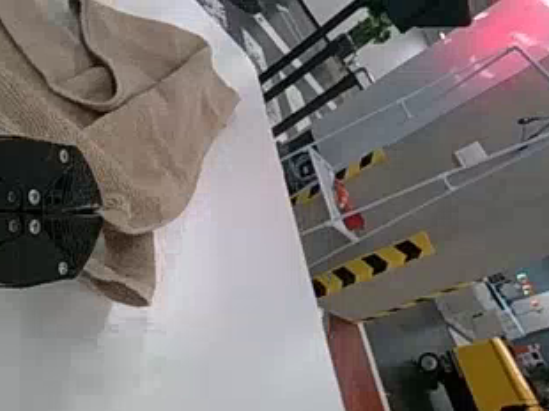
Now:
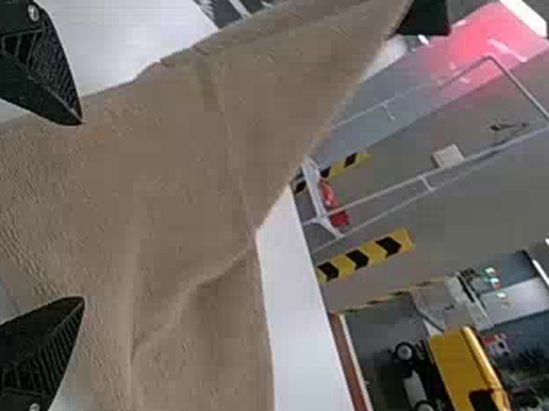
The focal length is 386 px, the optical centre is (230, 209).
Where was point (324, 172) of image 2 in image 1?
[340, 174]
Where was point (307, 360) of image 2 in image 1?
[294, 380]
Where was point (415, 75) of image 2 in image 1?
[434, 70]
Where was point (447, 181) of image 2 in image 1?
[470, 180]
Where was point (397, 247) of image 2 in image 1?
[417, 251]
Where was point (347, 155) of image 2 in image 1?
[363, 155]
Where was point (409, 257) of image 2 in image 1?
[431, 262]
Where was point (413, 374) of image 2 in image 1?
[439, 386]
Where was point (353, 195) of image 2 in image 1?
[369, 197]
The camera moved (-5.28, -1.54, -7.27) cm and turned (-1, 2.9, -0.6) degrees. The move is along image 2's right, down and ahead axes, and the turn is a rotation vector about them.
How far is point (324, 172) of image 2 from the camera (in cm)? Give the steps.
In image 1: (340, 174)
Lens distortion: small
With the camera's turn undone = (340, 174) rotated by (1, -2.9, 0.6) degrees = (320, 169)
Parallax in x = 320 - 324 = -4 px, too small to triangulate
Estimated depth: about 258.7 cm
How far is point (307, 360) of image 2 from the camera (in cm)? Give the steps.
In image 1: (294, 380)
Lens distortion: small
With the camera's turn undone = (294, 380) rotated by (1, -2.9, 0.6) degrees = (272, 371)
Parallax in x = 272 - 307 = -35 px
Pixels from centre = 272 - 230 = 42 px
Depth = (focal length * move right - pixels from centre * move ahead) / parallax = (386 * (-5.28) - 42 * (-7.27)) / (-35) = (-2038.08 - (-305.34)) / (-35) = -1732.74 / (-35) = 49.5 cm
